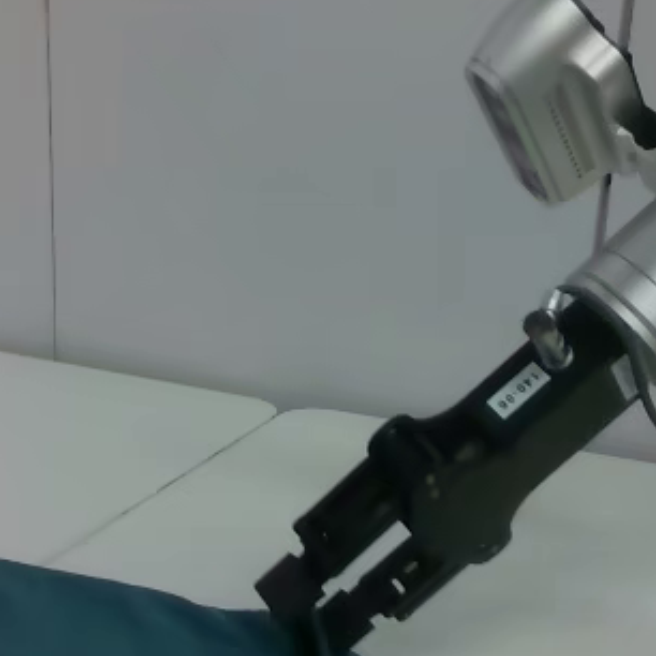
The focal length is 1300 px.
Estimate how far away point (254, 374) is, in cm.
91.7
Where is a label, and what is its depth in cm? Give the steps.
Pixel: (528, 384)
Endpoints: (496, 410), (543, 370)
Apparent size = √((543 − 496)² + (410 − 370)²) = 62 px
Real size ≈ 2.3 cm
Depth = focal length × real size / apparent size = 1300 × 2.3 / 62 = 48.2 cm
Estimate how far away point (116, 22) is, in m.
0.888
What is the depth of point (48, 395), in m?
0.896
